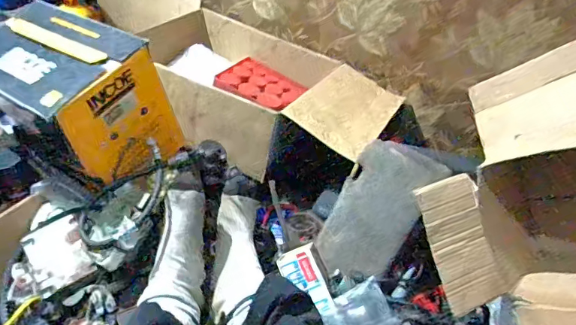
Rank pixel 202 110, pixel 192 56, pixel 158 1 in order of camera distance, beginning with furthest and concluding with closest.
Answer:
pixel 158 1 > pixel 192 56 > pixel 202 110

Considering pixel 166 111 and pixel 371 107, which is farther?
pixel 371 107

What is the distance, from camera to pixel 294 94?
3.513 feet

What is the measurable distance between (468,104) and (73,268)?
80.5 centimetres

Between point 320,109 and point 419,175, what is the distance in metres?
0.221

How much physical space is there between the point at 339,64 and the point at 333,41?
0.057 m

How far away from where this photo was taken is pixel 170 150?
79.2cm

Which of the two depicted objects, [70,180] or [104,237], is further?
[70,180]

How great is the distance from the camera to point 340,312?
0.709 m

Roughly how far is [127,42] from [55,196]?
30.0 centimetres

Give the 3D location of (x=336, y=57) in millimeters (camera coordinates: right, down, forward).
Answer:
(113, -252, 1082)

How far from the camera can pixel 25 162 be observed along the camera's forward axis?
748 millimetres

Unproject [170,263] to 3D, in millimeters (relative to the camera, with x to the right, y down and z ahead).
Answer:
(-186, 159, 690)

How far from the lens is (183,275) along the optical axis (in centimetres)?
69.1

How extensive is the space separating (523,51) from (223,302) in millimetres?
741

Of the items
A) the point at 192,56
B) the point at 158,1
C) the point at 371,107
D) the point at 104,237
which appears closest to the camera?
the point at 104,237

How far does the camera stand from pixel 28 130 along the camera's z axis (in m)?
0.735

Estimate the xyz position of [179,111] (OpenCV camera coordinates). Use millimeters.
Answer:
(-216, -100, 869)

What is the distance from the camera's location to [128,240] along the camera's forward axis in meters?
0.669

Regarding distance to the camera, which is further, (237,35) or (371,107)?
(237,35)

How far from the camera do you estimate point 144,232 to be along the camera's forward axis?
2.285 feet

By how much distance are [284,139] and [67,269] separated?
42.6cm

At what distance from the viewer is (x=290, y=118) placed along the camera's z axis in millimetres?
808
